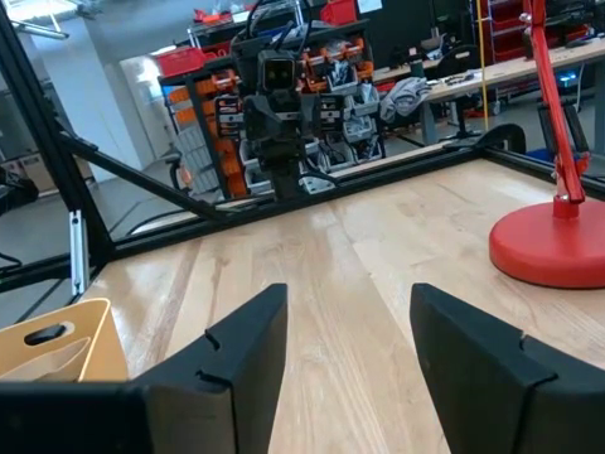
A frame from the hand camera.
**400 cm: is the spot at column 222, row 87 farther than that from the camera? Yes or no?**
no

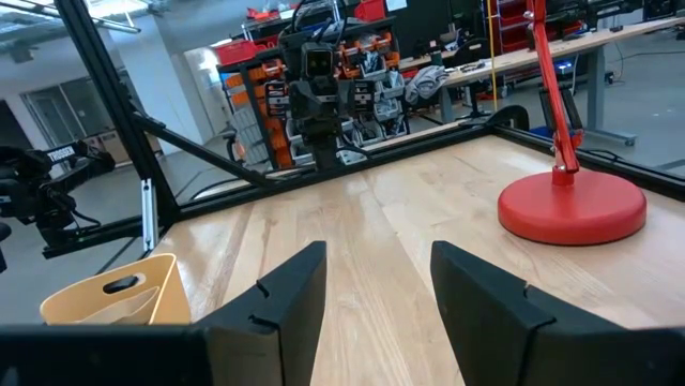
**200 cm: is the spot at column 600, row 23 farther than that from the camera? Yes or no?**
yes

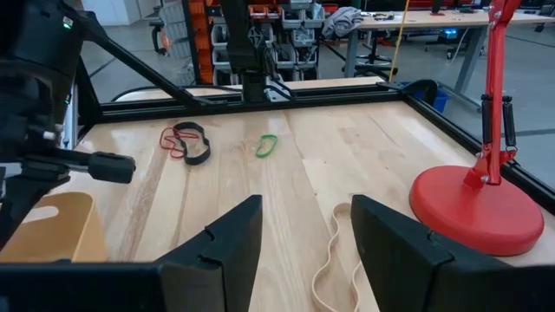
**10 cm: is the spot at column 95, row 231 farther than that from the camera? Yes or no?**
yes

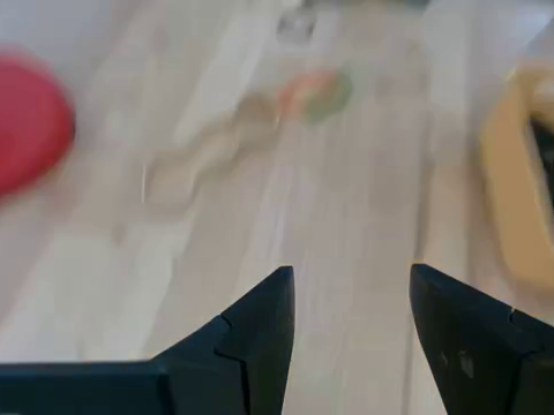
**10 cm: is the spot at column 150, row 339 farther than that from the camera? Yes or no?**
yes

